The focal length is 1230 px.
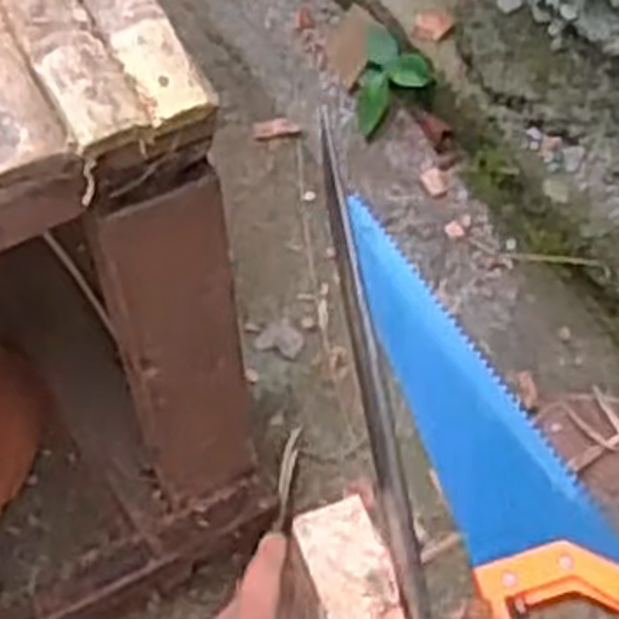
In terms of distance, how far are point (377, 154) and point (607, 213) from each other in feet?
0.66

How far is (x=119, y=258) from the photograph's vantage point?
1.724 feet

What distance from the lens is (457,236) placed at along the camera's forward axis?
96.2 centimetres

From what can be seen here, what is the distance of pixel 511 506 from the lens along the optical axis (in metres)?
0.85

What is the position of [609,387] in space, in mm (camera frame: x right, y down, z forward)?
(214, 55, 883)

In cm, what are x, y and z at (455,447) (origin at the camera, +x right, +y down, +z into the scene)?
(10.1, 9.4, 86.1)

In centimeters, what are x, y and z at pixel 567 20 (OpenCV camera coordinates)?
(19.5, -21.9, 91.2)

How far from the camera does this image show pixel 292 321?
2.993ft

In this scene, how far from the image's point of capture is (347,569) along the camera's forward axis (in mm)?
425

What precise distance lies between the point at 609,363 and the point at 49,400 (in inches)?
15.77

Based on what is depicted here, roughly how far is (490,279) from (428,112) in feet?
0.51

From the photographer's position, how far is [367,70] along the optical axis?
1.01 m

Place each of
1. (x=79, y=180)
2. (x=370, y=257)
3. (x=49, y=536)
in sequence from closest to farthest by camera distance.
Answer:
(x=79, y=180) < (x=49, y=536) < (x=370, y=257)

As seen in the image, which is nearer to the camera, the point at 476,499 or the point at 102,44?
the point at 102,44

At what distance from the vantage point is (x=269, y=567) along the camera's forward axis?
0.49 m

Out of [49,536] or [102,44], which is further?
[49,536]

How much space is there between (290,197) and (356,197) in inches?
2.07

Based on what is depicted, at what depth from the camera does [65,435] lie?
868 millimetres

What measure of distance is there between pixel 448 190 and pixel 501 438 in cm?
22.0

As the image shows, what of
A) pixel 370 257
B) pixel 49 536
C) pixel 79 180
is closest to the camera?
pixel 79 180

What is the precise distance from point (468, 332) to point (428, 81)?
0.687ft

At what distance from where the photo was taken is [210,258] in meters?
0.55

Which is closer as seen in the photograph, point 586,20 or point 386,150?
point 586,20
